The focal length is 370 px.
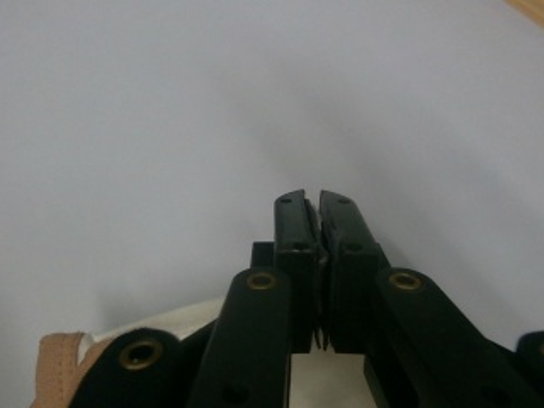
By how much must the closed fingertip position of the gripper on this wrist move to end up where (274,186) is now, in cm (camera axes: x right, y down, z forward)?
(-0.9, -1.4, 3.7)

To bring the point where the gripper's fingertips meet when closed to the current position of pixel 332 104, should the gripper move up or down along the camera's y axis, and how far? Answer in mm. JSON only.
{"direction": "up", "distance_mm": 51}

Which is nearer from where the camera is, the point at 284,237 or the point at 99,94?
the point at 284,237

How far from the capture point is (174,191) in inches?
5.87

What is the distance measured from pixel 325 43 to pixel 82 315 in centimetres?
15.8

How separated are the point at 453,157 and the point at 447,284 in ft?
0.176

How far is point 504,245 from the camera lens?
0.136m

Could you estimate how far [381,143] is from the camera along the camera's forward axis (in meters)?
0.156

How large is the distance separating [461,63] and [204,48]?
12.3 centimetres

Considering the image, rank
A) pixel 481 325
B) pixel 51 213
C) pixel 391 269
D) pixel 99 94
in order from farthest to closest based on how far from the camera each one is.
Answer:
1. pixel 99 94
2. pixel 51 213
3. pixel 481 325
4. pixel 391 269

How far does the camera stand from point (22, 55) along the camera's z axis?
181 millimetres

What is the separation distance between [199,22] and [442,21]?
0.401 ft

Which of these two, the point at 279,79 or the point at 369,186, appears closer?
the point at 369,186

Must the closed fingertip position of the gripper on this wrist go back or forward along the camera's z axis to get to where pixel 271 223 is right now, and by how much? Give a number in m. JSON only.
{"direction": "forward", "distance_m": 0.030}

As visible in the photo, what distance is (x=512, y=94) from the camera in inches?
6.47

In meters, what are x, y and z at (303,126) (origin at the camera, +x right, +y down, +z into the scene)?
(0.014, -0.034, 0.160)

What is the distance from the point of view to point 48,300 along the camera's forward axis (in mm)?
133

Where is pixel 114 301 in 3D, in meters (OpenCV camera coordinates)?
(-0.056, 0.035, 0.132)

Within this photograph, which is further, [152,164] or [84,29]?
[84,29]

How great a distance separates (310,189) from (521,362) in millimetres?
98

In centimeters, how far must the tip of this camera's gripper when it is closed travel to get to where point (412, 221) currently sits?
5.2

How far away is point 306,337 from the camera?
8.3cm

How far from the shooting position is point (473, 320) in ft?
0.414

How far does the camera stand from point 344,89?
16.8cm

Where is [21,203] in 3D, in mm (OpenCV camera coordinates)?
(-101, 0, 149)

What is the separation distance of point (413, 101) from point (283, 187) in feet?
0.238

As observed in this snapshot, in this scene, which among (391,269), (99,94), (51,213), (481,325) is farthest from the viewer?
(99,94)
